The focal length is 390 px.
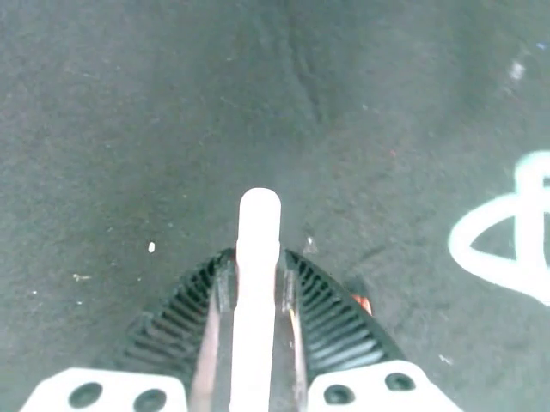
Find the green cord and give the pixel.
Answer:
(529,232)

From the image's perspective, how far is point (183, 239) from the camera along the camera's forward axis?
0.167 m

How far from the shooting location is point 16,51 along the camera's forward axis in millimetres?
144

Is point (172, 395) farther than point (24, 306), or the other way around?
point (24, 306)

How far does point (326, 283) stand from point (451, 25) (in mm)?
129

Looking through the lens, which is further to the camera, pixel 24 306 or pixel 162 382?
pixel 24 306

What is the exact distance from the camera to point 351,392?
0.076 m

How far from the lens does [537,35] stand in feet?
0.569

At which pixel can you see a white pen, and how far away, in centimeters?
(258, 225), 12.3 centimeters

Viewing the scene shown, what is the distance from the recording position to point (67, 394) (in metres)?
0.070

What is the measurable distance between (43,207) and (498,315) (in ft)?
0.709

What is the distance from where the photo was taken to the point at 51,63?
5.78 inches

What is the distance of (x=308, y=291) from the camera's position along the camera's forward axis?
108 millimetres

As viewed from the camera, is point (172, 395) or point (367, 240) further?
point (367, 240)

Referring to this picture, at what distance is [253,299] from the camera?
129 millimetres

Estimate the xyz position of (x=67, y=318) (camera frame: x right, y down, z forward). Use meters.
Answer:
(-0.093, 0.048, 0.167)

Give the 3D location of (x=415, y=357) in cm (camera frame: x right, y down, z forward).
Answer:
(6.5, 7.6, 19.4)

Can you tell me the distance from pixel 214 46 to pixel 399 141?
0.088 metres

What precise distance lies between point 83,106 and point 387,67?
0.408ft
